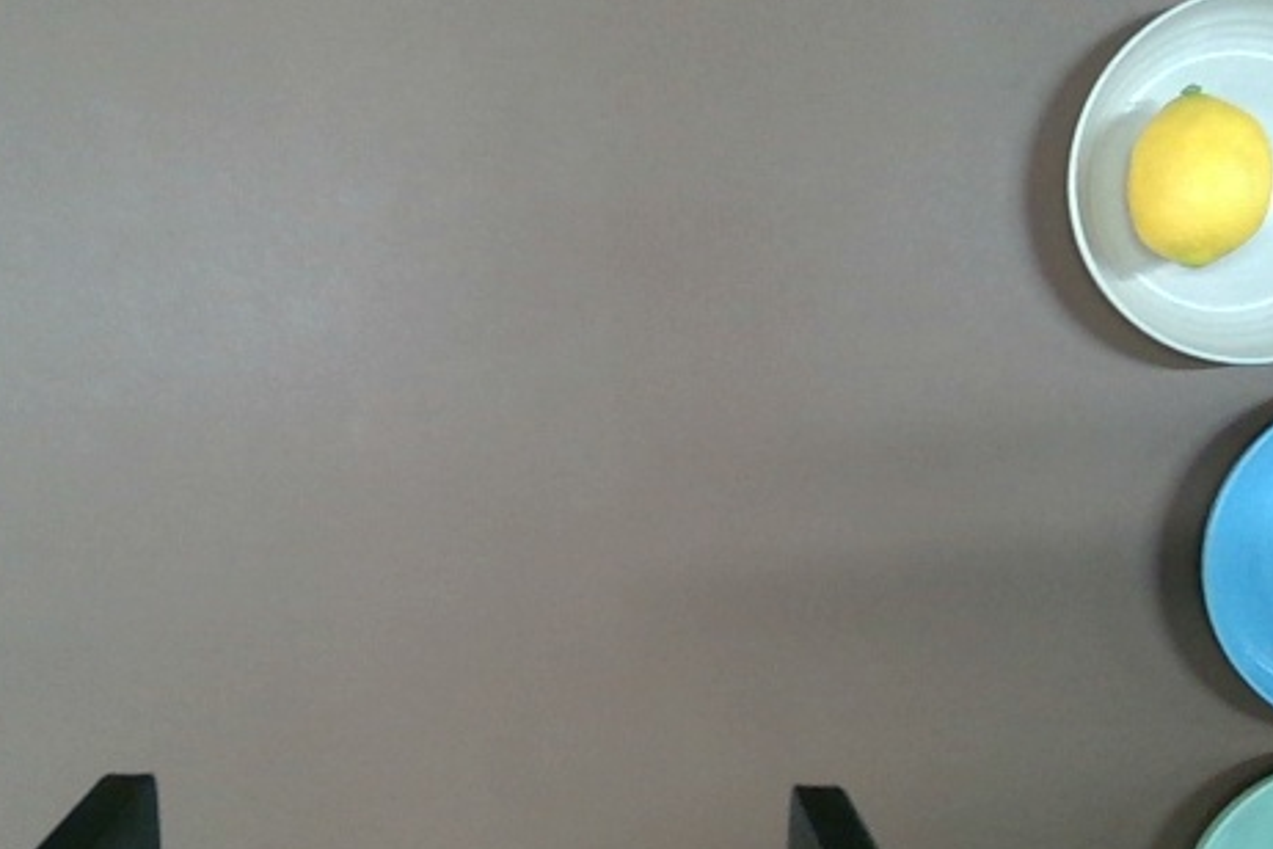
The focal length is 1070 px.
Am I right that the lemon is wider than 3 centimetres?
Yes
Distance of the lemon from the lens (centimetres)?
52.4
